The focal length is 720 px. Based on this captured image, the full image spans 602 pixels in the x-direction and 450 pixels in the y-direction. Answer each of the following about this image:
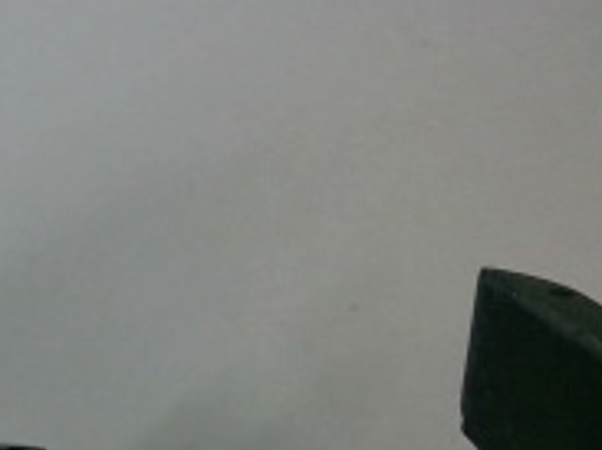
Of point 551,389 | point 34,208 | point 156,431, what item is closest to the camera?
point 551,389

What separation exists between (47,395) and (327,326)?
0.201 ft

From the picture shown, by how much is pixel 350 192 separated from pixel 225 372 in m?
0.059

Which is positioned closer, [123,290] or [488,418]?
[488,418]

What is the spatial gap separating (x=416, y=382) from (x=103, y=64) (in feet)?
0.397

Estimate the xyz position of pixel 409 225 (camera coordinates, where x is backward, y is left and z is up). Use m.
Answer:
(-0.178, -0.025, 0.000)

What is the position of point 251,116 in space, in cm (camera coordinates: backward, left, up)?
(-19.4, 1.4, 2.9)

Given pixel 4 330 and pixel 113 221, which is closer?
pixel 4 330

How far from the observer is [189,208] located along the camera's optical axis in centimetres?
17.2

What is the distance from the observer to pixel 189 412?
0.141 m

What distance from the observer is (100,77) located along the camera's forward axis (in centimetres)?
19.6

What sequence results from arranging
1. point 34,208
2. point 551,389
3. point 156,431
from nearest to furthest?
point 551,389 < point 156,431 < point 34,208

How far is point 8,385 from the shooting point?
138 millimetres

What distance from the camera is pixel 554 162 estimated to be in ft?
0.646

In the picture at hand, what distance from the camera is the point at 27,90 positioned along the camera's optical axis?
0.623 feet

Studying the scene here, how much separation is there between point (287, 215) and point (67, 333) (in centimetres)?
6.0

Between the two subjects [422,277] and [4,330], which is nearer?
[4,330]

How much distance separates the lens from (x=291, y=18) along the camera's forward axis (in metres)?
0.221

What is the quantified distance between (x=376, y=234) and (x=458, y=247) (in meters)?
0.019

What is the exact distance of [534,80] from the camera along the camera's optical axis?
21.5 centimetres

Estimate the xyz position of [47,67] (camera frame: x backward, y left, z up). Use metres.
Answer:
(-0.196, 0.072, 0.045)

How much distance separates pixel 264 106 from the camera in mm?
196

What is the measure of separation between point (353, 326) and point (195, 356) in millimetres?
35
